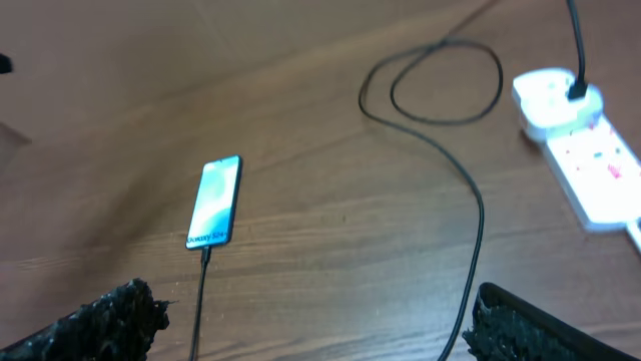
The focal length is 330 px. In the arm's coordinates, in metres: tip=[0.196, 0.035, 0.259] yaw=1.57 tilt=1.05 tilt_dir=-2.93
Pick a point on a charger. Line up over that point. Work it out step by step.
Charger: at (481, 221)
Spot straight below the gripper: below the image
Offset right in the image: about 0.093 m
Offset up in the image: about 0.136 m
Image right, in the arm's axes = (cos(yaw), sin(yaw)) = (cos(1.57), sin(1.57)) = (0.001, 1.000)
Image up, in the arm's axes = (-sin(yaw), cos(yaw)) = (-1.000, 0.001)
Move = offset right * image right + offset up * image up = 0.093 * (0.001, 1.000) + 0.136 * (-1.000, 0.001) = (-0.136, 0.093) m
New position = tip + move = (0.196, 0.035) + (-0.136, 0.093) = (0.060, 0.128) m
Distance to move = sqrt((-0.136)^2 + 0.093^2) = 0.165 m
Lined up before the move (within 0.02 m)? 0.165 >= 0.02, so no
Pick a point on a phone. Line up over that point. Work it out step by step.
Phone: at (215, 201)
Spot straight below the gripper: below the image
Offset right in the image: about -0.269 m
Offset up in the image: about 0.228 m
Image right, in the arm's axes = (cos(yaw), sin(yaw)) = (cos(1.57), sin(1.57)) = (0.001, 1.000)
Image up, in the arm's axes = (-sin(yaw), cos(yaw)) = (-1.000, 0.001)
Move = offset right * image right + offset up * image up = -0.269 * (0.001, 1.000) + 0.228 * (-1.000, 0.001) = (-0.228, -0.269) m
New position = tip + move = (0.196, 0.035) + (-0.228, -0.269) = (-0.032, -0.234) m
Distance to move = sqrt((-0.228)^2 + (-0.269)^2) = 0.353 m
Lined up before the move (within 0.02 m)? 0.353 >= 0.02, so no
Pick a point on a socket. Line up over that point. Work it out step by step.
Socket: at (591, 150)
Spot straight below the gripper: below the image
Offset right in the image: about 0.208 m
Offset up in the image: about 0.185 m
Image right, in the arm's axes = (cos(yaw), sin(yaw)) = (cos(1.57), sin(1.57)) = (0.001, 1.000)
Image up, in the arm's axes = (-sin(yaw), cos(yaw)) = (-1.000, 0.001)
Move = offset right * image right + offset up * image up = 0.208 * (0.001, 1.000) + 0.185 * (-1.000, 0.001) = (-0.185, 0.208) m
New position = tip + move = (0.196, 0.035) + (-0.185, 0.208) = (0.011, 0.243) m
Distance to move = sqrt((-0.185)^2 + 0.208^2) = 0.278 m
Lined up before the move (within 0.02 m)? 0.278 >= 0.02, so no
